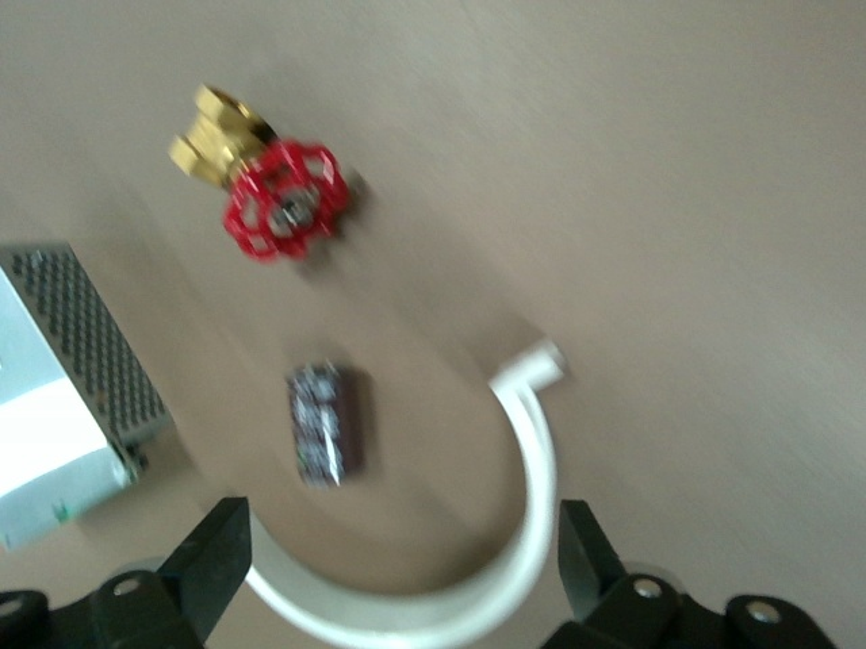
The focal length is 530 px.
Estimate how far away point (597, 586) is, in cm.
11.5
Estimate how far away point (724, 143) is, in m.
0.188
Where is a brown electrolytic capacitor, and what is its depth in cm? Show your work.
Position in the image: (322, 388)
Endpoints: (326, 363), (326, 486)
Apparent size = 486 - 363 = 123 px
True size ~ 5.2 cm
Depth = focal length * true size / apparent size = 530 * 5.2 / 123 = 22.4 cm
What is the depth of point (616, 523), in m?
0.223
